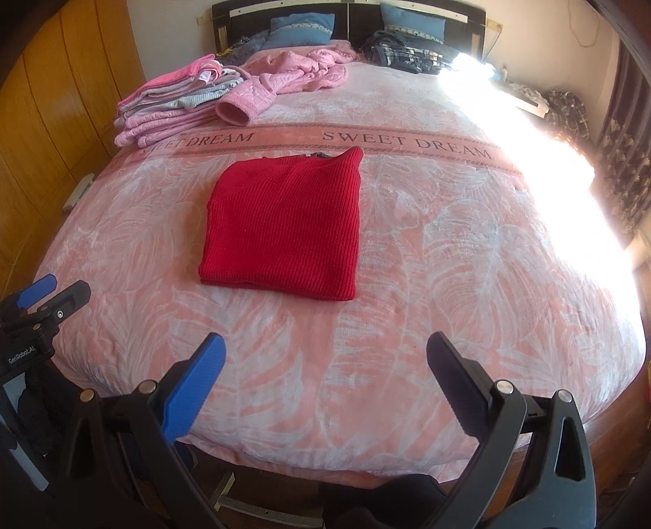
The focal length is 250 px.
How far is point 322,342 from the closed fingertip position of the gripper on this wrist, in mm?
144

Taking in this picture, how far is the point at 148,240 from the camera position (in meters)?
0.36

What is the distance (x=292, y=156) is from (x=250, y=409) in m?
0.42

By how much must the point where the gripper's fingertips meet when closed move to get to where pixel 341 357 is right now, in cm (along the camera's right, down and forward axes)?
(1.6, 6.1, 12.8)

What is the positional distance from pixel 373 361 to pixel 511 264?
0.27 metres

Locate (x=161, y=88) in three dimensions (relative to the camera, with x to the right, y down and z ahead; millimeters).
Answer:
(-502, -545, 486)

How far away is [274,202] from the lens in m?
0.32

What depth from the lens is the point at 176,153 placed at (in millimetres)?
517

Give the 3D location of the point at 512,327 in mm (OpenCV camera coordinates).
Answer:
(250, 81, 259)

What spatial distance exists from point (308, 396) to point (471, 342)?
200 mm

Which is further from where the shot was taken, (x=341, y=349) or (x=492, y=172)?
(x=492, y=172)

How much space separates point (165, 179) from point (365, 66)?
42.30 inches

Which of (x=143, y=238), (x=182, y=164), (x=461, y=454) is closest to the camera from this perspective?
(x=461, y=454)

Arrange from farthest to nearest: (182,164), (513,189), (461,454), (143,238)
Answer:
(182,164), (513,189), (143,238), (461,454)

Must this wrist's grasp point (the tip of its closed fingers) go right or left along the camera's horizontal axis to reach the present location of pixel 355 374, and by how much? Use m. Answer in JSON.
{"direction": "right", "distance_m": 0.030}

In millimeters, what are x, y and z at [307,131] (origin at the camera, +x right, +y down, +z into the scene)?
(-44, -316, 518)

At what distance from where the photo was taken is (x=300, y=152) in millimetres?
463

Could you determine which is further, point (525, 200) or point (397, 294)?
point (525, 200)

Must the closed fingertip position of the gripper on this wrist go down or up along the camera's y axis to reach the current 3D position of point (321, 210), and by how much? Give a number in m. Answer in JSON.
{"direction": "up", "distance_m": 0.108}

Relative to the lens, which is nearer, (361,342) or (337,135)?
(361,342)

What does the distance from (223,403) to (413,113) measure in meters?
0.78

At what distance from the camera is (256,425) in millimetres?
214

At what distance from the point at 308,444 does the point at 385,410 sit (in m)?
0.09

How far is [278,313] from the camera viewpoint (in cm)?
28.5

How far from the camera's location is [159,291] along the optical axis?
30.2 cm

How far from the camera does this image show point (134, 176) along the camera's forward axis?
19.18 inches

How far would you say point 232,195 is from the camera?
1.039 feet
